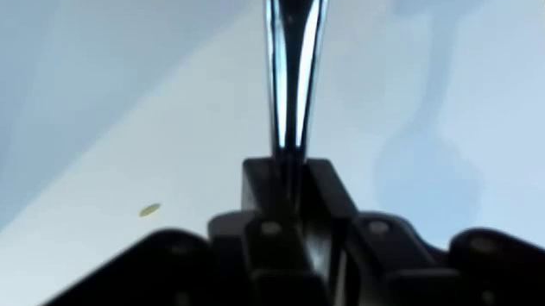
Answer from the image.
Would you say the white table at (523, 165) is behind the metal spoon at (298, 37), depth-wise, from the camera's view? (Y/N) Y.
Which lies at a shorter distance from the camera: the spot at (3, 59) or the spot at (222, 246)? The spot at (222, 246).
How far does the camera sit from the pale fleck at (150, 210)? 24 centimeters.
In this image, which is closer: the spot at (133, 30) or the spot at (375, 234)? The spot at (375, 234).
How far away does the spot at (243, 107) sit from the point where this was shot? 23 centimeters.
